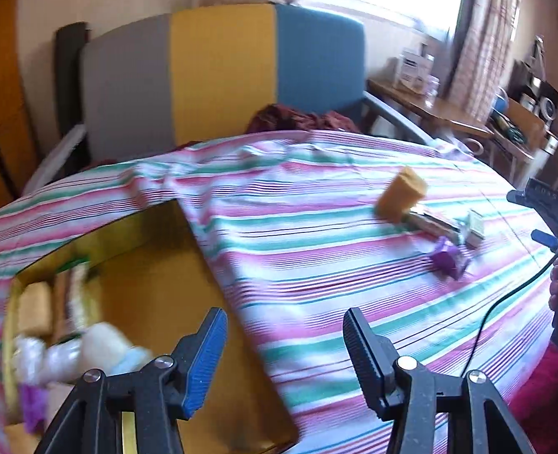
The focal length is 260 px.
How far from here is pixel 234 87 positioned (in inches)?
31.99

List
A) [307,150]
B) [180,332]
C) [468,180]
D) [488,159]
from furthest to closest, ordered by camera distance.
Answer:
[488,159], [468,180], [307,150], [180,332]

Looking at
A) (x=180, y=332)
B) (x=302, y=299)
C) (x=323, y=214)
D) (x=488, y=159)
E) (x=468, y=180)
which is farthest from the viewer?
(x=488, y=159)

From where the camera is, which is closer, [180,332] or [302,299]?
[180,332]

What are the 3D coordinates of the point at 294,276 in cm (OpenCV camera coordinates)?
(1.8, 5.5, 28.4)

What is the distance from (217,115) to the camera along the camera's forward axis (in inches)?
33.70

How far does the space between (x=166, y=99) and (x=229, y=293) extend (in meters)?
0.819

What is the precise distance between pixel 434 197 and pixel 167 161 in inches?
20.90

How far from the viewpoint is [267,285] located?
26.5cm

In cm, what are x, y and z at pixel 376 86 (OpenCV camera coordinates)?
(48.3, -71.8, 108.4)

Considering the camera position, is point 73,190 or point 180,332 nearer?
point 180,332

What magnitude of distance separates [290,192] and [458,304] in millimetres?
294

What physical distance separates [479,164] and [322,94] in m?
0.623

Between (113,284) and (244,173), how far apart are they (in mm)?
265

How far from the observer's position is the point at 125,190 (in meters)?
0.382

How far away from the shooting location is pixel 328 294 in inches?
10.61

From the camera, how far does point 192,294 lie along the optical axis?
0.851 feet

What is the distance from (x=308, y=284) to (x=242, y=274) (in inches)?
2.88

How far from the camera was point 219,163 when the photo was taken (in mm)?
424

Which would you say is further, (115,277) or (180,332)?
(115,277)

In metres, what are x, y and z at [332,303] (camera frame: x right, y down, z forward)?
(0.057, 0.081, 0.262)

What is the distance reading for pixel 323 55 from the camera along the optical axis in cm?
80.8

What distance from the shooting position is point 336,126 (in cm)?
60.3
